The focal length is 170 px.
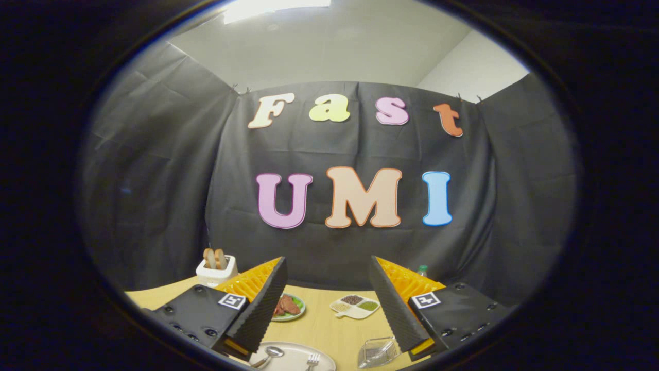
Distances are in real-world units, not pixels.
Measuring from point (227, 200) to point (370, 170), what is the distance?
830 mm

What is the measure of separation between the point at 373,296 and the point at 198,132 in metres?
1.47

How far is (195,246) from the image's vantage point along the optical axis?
2.384 ft

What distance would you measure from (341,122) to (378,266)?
924mm

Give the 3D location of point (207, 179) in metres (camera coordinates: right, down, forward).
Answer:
(-0.813, -0.096, 0.866)

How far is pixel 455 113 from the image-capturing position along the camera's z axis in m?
0.77

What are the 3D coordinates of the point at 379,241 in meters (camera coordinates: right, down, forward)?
(0.222, 0.273, 0.763)

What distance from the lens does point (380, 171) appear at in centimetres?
81.6

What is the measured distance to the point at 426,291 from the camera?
75mm

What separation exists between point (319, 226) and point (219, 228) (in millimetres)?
640

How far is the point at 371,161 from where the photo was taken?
832mm

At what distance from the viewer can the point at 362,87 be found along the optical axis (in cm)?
92.1

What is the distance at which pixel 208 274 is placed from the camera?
36.3 cm

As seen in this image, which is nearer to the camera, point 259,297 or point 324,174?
point 259,297

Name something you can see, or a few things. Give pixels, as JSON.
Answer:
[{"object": "spoon", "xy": [270, 352]}, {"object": "wooden table", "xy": [319, 324]}, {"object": "wire cutlery holder", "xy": [379, 352]}, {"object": "white plate", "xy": [293, 355]}]

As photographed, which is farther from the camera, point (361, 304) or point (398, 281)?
point (361, 304)

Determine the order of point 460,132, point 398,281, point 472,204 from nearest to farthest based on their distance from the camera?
point 398,281 < point 472,204 < point 460,132

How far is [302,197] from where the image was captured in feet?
2.72
